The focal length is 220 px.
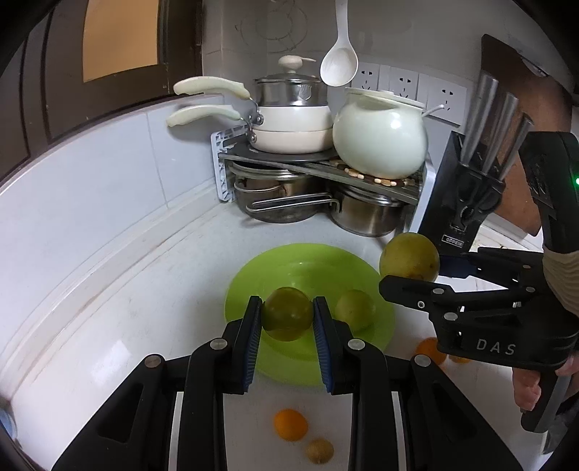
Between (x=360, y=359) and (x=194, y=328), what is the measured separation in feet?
0.821

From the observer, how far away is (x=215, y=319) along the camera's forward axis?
0.896ft

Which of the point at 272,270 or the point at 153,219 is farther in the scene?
the point at 153,219

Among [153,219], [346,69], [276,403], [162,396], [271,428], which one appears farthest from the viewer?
[153,219]

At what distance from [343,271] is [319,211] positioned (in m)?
0.188

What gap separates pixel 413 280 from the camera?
0.124 meters

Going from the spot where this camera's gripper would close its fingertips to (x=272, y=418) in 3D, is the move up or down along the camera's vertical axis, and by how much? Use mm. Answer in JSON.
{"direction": "down", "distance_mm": 143}

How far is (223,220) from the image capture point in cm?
44.8

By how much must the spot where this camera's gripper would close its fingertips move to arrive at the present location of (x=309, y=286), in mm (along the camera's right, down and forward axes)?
(32, 23, 183)

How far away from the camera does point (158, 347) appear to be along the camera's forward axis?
0.758 ft

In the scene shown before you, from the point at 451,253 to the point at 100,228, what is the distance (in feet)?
1.932

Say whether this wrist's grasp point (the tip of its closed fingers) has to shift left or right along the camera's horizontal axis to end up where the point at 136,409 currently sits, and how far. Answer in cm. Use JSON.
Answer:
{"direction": "left", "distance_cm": 4.9}

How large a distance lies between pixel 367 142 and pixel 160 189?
36.3cm

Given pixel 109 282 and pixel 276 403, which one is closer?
pixel 276 403

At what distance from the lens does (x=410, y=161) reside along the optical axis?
265 millimetres

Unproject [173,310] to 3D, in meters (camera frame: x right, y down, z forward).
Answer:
(-0.161, 0.092, 0.279)

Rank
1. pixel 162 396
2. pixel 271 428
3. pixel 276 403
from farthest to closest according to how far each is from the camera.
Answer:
pixel 276 403 → pixel 271 428 → pixel 162 396

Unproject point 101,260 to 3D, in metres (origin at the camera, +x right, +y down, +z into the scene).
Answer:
(-0.315, 0.025, 0.281)

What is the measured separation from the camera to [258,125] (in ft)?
1.169

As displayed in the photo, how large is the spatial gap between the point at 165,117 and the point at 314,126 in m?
0.267

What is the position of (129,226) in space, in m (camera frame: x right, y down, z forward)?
(-0.284, -0.034, 0.326)

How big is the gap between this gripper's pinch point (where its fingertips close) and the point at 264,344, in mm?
134

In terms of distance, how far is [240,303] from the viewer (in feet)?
0.905

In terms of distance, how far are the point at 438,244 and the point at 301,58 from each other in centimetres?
40.9

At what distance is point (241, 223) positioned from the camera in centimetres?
44.2

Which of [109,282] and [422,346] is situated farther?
[109,282]

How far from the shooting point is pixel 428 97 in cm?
31.0
